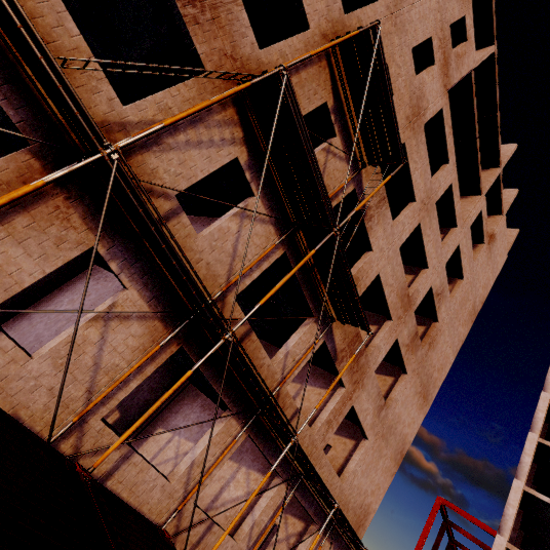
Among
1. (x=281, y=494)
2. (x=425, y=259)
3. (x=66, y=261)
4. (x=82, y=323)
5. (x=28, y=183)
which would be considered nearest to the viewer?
(x=28, y=183)

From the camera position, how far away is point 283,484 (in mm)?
11833

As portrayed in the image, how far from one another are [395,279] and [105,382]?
12.1 metres

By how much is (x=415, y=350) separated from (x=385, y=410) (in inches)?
140

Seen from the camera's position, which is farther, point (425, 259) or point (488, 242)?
point (488, 242)

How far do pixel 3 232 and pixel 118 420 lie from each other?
1295 centimetres

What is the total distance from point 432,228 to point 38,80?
54.5ft

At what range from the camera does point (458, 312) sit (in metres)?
21.2

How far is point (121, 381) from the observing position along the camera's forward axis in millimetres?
7073

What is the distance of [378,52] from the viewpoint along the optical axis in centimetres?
890

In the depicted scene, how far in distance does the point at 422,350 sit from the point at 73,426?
1667 centimetres

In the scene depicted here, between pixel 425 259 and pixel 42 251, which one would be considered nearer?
pixel 42 251

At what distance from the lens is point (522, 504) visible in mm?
25346

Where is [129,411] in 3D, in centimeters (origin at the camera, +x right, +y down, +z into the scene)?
(-687, 646, 1608)

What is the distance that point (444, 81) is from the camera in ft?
49.5

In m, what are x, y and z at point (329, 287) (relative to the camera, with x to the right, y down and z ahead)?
(1.80, 0.39, 10.72)

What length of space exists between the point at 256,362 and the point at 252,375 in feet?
7.96

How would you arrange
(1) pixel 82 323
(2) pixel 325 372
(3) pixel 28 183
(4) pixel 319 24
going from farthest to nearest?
(2) pixel 325 372 > (4) pixel 319 24 > (1) pixel 82 323 > (3) pixel 28 183

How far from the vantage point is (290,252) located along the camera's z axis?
1014 cm

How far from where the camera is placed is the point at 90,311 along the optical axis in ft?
21.3

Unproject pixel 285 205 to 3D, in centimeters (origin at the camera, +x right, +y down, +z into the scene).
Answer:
(33, -208, 967)

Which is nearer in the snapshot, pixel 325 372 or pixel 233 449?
pixel 233 449

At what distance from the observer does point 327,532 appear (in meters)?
14.4
